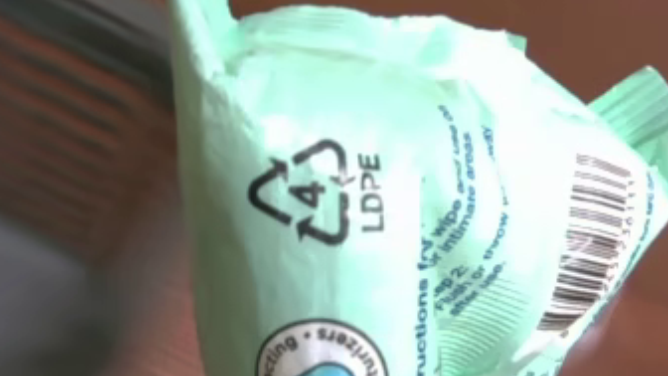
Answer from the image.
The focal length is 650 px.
Prompt: For this image, is the camera closer to the point at [591, 267] or not, when compared with the point at [38, 128]? Reply YES or NO.
Response: YES

Prompt: For this image, is the camera closer to the point at [400, 293] or not, when compared with the point at [533, 186]? Reply YES or NO.
Response: YES

Prompt: For this image, is the camera closer to the point at [567, 164] or not, when compared with the point at [62, 231]? Reply YES or NO.
Response: YES

Prompt: In this photo, does the point at [515, 118] lie less than 0.1 m from the point the shot was taken from? Reply YES or NO.
Response: YES

